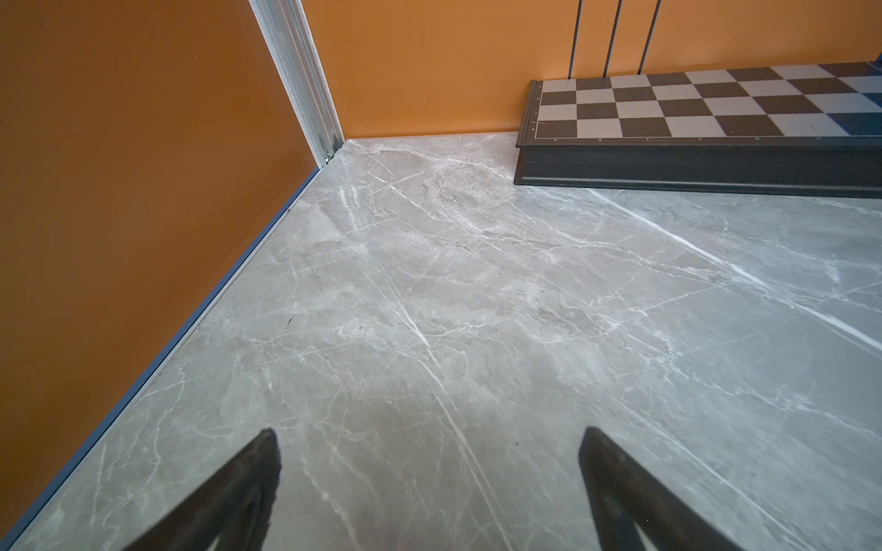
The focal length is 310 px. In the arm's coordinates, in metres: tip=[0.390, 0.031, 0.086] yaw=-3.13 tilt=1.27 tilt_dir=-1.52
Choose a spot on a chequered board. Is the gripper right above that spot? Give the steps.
Chequered board: at (794, 100)
Spot straight below the gripper: (447, 506)
Error right in the picture ≈ 0.311 m
Error up in the picture ≈ 0.243 m
Picture right, in the arm's axes = (cos(yaw), sin(yaw)) = (cos(-3.13), sin(-3.13)) = (-1.000, -0.012)
Picture up, in the arm's axes = (-sin(yaw), cos(yaw)) = (0.012, -1.000)
Move = error right × picture right + error up × picture up = 0.311 × (-1.000, -0.012) + 0.243 × (0.012, -1.000) = (-0.308, -0.247) m
New position = tip + move = (0.390, 0.031) + (-0.308, -0.247) = (0.082, -0.216) m
Length of the move = √((-0.308)² + (-0.247)²) = 0.395 m
Lined up (within 0.02 m)? 0.395 ≥ 0.02, so no
